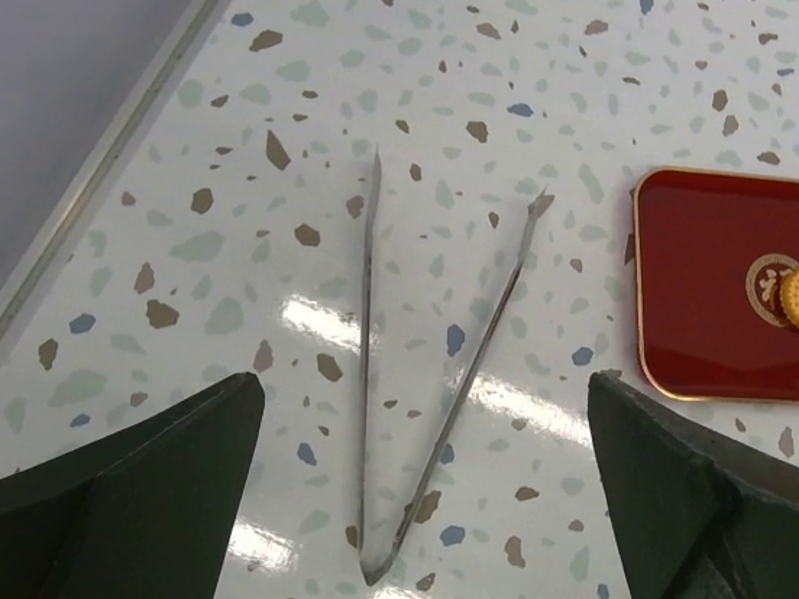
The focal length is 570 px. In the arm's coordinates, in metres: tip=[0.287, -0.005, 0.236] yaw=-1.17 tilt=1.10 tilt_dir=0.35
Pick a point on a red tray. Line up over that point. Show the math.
Red tray: at (705, 333)
Spot straight below the gripper: (402, 421)
Offset right in the image ≈ 0.214 m
Offset up in the image ≈ 0.061 m
Image right, in the arm's axes = (cos(yaw), sin(yaw)) = (cos(-1.17), sin(-1.17)) = (0.390, -0.921)
Image up, in the arm's axes = (-sin(yaw), cos(yaw)) = (0.921, 0.390)
Move = offset right × image right + offset up × image up = 0.214 × (0.390, -0.921) + 0.061 × (0.921, 0.390) = (0.140, -0.173) m
Goal = tip + move = (0.287, -0.005) + (0.140, -0.173) = (0.427, -0.178) m
Distance to move = √(0.140² + (-0.173)²) = 0.223 m
Lined up to begin with (within 0.02 m)? 0.223 ≥ 0.02, so no
